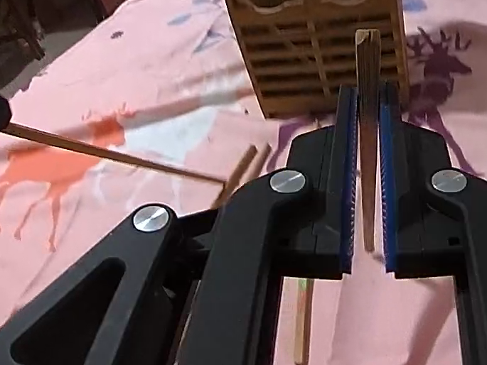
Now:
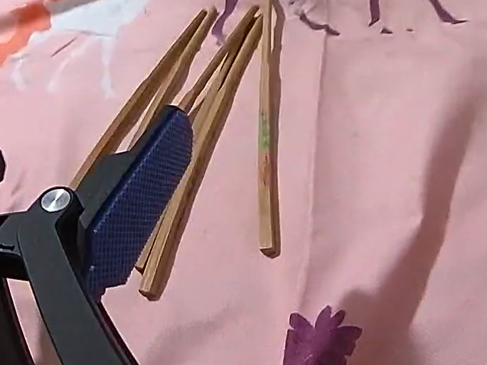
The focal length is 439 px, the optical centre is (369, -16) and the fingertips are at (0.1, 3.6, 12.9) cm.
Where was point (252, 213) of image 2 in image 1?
[291, 332]
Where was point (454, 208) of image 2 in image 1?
[435, 350]
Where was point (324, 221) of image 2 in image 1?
[341, 348]
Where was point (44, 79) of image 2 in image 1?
[122, 198]
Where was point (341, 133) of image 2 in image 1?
[363, 280]
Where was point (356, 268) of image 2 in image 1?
out of view
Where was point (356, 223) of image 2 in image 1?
[363, 351]
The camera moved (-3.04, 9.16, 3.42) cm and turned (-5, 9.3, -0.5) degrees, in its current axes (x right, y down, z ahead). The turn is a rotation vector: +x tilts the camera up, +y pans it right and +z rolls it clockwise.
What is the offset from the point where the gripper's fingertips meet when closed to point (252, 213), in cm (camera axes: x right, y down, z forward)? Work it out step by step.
In image 1: (291, 332)
Lens distortion: too large to triangulate
Depth: about 16.8 cm
Right of the camera: about -5.1 cm
Down from the camera: about 10.1 cm
From the fingertips = (right, down, depth) - fingertips = (-5.1, 10.1, 16.8) - (0.1, 3.6, 12.9) = (-5.2, 6.5, 3.9) cm
Would closing now pinch that exact spot? no
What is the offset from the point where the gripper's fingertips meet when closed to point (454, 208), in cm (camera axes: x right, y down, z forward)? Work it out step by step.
In image 1: (435, 350)
Lens distortion: too large to triangulate
Depth: about 16.4 cm
Right of the camera: about 3.6 cm
Down from the camera: about 9.4 cm
From the fingertips = (right, down, depth) - fingertips = (3.6, 9.4, 16.4) - (0.1, 3.6, 12.9) = (3.5, 5.8, 3.5) cm
Would closing now pinch that exact spot? no
